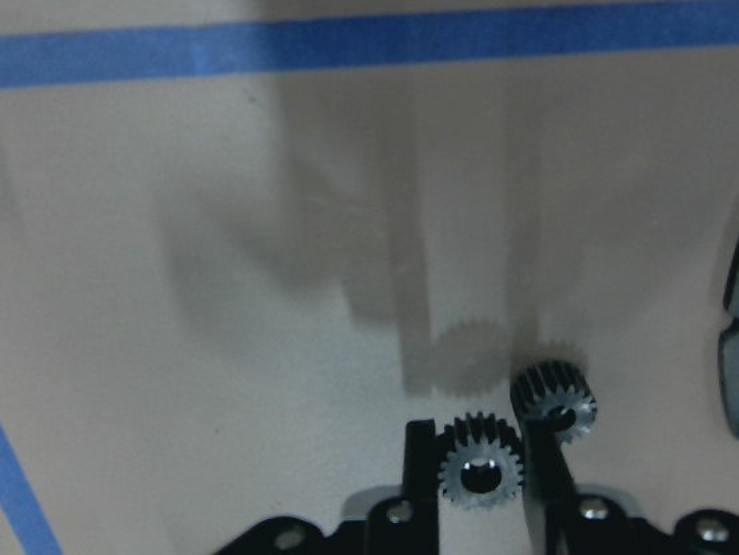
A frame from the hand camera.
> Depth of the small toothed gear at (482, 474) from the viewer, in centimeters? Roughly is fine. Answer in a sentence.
I'd say 16 cm.
